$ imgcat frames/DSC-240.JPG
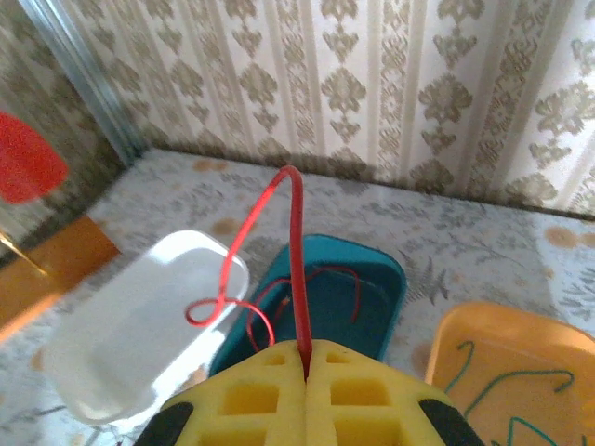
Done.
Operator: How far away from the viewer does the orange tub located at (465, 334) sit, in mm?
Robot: approx. 417 millimeters
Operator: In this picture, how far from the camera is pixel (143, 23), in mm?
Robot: approx. 572 millimeters
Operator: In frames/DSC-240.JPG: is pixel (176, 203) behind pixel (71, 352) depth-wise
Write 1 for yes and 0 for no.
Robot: 1
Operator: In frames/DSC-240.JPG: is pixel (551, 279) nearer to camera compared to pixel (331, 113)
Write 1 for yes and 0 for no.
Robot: 1
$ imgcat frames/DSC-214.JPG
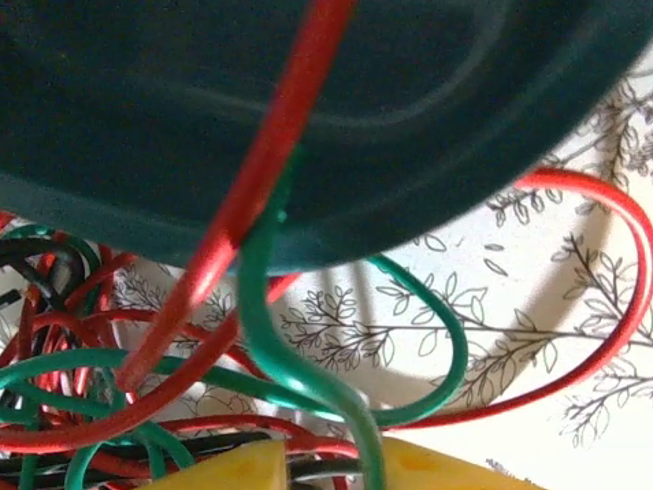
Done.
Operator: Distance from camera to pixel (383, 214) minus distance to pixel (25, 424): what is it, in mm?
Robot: approx. -60 millimeters
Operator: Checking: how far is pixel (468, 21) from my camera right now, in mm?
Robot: approx. 108 millimeters
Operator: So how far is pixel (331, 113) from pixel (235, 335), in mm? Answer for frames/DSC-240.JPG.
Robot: approx. 357 millimeters
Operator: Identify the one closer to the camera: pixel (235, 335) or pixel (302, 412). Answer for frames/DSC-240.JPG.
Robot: pixel (302, 412)
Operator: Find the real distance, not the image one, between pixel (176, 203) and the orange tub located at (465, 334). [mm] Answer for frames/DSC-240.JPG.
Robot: approx. 509 millimeters
